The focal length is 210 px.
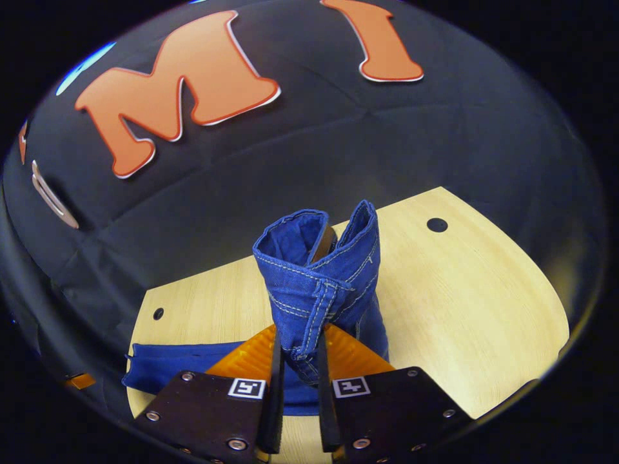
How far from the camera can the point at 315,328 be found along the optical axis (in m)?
0.113

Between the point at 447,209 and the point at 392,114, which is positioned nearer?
the point at 392,114

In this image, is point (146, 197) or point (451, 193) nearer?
point (146, 197)

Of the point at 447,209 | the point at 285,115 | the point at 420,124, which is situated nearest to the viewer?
the point at 285,115

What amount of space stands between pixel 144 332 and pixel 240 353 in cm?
61.7

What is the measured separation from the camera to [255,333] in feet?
1.120

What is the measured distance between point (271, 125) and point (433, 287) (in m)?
0.426

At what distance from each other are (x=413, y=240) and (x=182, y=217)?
1.665ft

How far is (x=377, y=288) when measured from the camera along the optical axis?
0.352 m

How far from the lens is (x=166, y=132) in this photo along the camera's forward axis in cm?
24.7

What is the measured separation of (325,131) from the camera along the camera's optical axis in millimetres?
332

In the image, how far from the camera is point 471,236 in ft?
1.179

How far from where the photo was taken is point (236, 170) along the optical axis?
346 millimetres

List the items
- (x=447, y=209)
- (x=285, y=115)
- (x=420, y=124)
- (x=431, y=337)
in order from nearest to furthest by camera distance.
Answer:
(x=431, y=337)
(x=285, y=115)
(x=420, y=124)
(x=447, y=209)

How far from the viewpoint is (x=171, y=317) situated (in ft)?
1.399

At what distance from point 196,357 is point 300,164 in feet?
1.567

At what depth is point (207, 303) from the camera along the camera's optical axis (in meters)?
0.436

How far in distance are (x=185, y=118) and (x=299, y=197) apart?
0.947ft

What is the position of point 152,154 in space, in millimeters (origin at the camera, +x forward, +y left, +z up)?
(265, 278, 162)

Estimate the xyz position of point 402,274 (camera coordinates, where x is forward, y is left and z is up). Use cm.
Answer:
(35.7, -17.9, -9.1)

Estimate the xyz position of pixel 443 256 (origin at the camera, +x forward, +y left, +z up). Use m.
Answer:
(0.354, -0.274, -0.053)

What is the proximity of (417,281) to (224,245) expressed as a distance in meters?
0.441

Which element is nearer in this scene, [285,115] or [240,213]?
[285,115]
